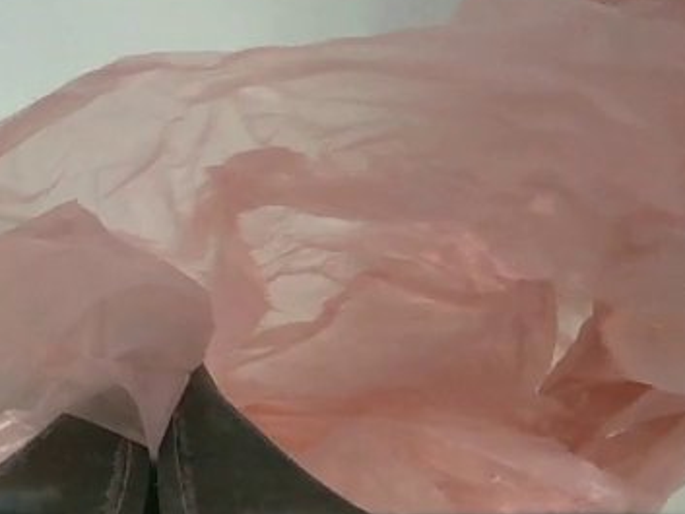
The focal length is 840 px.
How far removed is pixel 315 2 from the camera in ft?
1.090

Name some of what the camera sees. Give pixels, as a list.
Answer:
- film [420, 251]

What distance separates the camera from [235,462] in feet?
0.282

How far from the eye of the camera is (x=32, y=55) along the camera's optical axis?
1.276 feet

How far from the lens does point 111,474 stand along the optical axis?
0.262ft

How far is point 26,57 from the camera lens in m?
0.391

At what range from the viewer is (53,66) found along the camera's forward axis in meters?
0.386

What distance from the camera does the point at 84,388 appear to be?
100mm

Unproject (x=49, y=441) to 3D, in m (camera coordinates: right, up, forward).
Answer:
(-0.032, -0.020, 0.088)

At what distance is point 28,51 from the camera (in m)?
0.389
